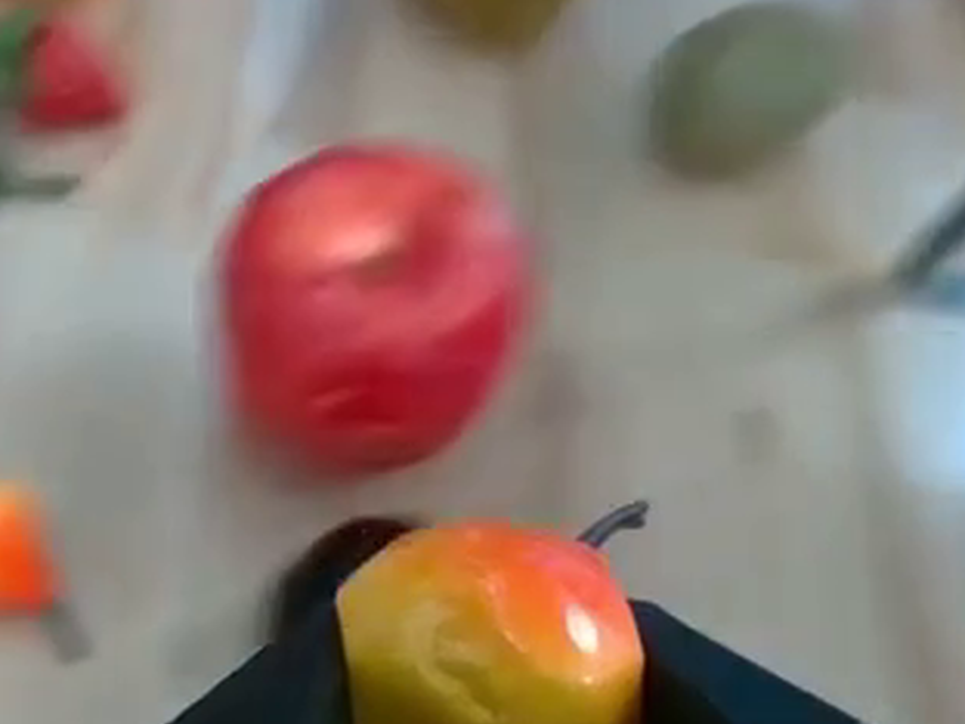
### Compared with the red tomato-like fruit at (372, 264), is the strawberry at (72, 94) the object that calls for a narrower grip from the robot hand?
yes

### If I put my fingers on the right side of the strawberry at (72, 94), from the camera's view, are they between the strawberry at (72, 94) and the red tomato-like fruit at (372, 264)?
yes

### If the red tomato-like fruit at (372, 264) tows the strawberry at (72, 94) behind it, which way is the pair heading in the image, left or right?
right

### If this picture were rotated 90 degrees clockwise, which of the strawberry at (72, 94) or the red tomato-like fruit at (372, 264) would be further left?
the red tomato-like fruit

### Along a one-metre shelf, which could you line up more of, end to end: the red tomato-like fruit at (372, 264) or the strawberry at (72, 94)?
the strawberry

